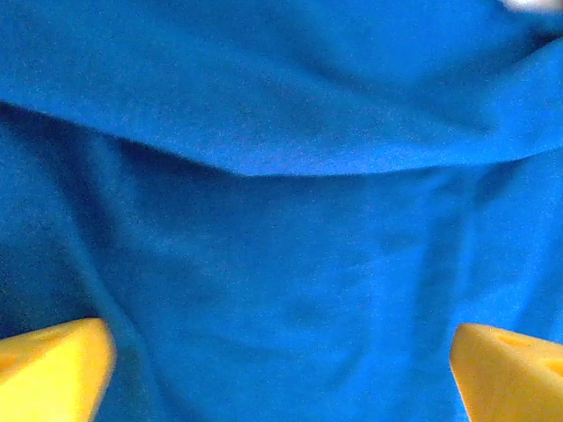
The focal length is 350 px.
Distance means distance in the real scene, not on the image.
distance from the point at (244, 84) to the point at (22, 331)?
95 mm

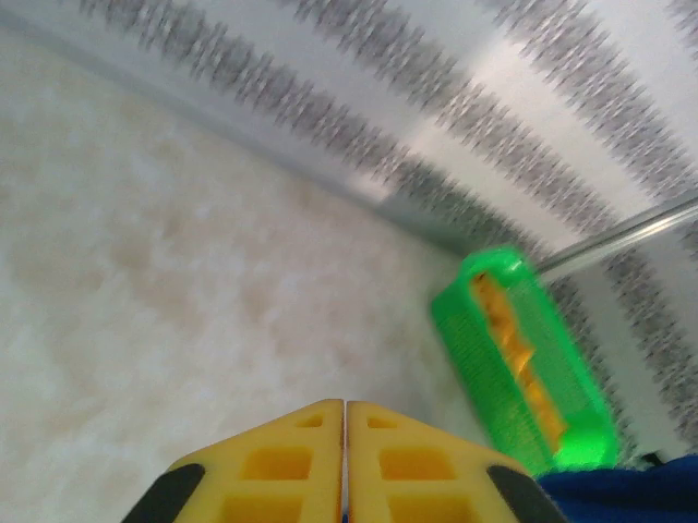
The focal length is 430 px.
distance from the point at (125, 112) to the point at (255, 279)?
230 mm

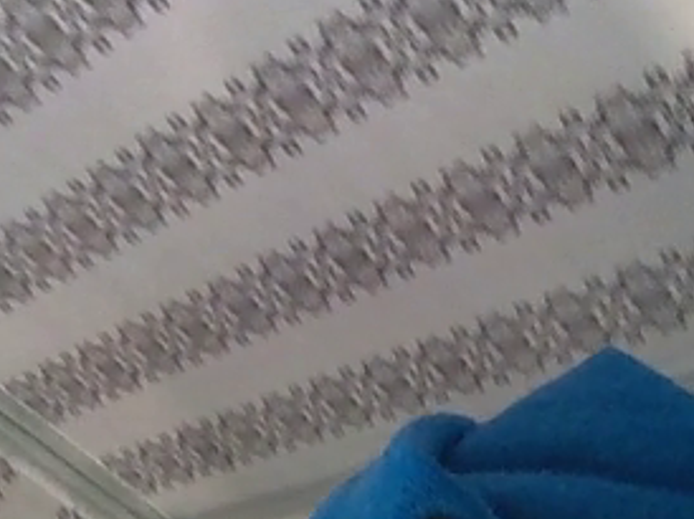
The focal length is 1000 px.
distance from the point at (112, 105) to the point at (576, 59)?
327 mm

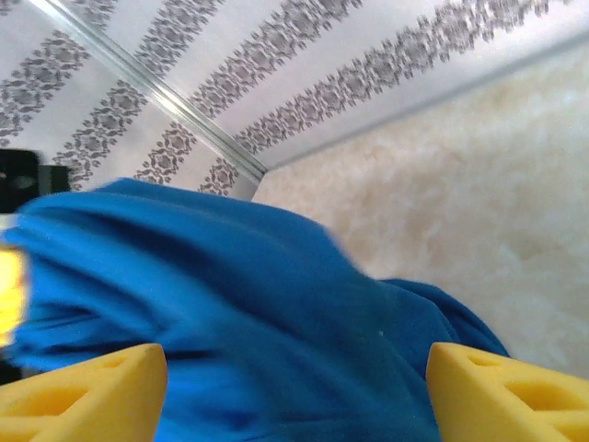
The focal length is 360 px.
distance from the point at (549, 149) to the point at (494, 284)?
151 mm

